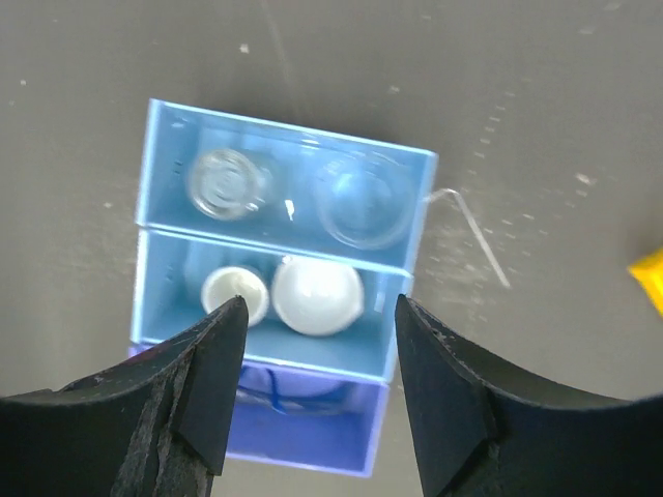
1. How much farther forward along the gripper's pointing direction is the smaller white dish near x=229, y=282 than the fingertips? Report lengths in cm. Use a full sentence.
The gripper's remaining advance to be level with the smaller white dish near x=229, y=282 is 9.0 centimetres.
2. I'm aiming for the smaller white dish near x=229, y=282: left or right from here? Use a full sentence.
Measured against the claw, the smaller white dish near x=229, y=282 lies left.
